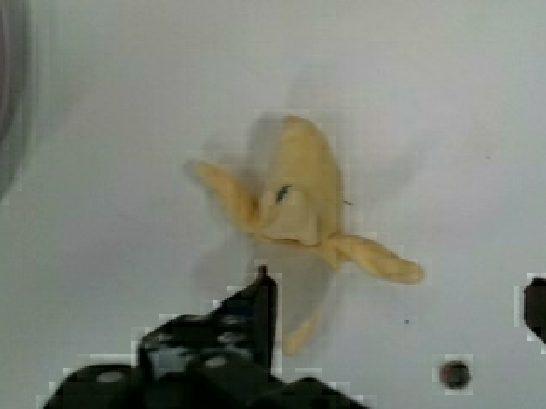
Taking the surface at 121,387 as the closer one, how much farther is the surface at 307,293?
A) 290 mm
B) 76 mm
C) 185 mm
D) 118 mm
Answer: C)
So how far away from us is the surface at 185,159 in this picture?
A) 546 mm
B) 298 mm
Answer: B)
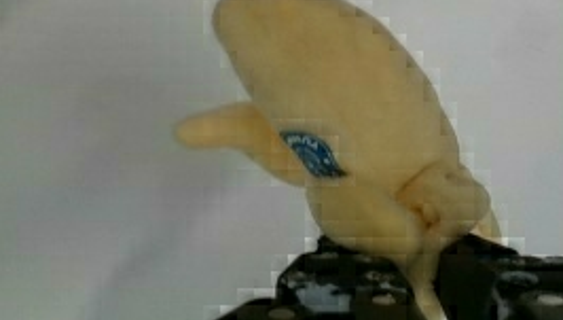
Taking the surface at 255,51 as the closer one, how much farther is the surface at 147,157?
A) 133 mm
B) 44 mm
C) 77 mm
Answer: A)
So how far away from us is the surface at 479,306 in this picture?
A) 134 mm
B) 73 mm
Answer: A)
